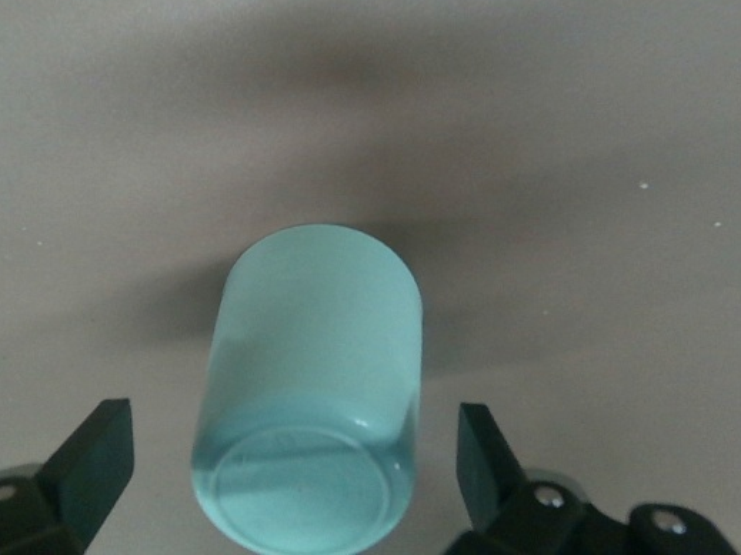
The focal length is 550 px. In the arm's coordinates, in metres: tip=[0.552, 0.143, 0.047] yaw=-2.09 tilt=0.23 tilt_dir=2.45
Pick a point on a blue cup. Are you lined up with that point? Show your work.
Blue cup: at (303, 470)
Going straight down, the gripper lands at: (301, 415)
Error right in the image ~ 0.003 m
Error up in the image ~ 0.010 m, ignoring height (the point only appears below the landing spot because of the viewpoint)
Image right, in the arm's axes = (cos(yaw), sin(yaw)) = (cos(-2.09), sin(-2.09)) = (-0.496, -0.868)
Image up, in the arm's axes = (-sin(yaw), cos(yaw)) = (0.868, -0.496)
Move = error right * image right + error up * image up = 0.003 * (-0.496, -0.868) + 0.010 * (0.868, -0.496) = (0.007, -0.008) m
Goal = tip + move = (0.552, 0.143) + (0.007, -0.008) = (0.559, 0.135) m
Length of the move = sqrt(0.007**2 + (-0.008)**2) = 0.011 m
Lined up (within 0.02 m)? 0.011 < 0.02, so yes
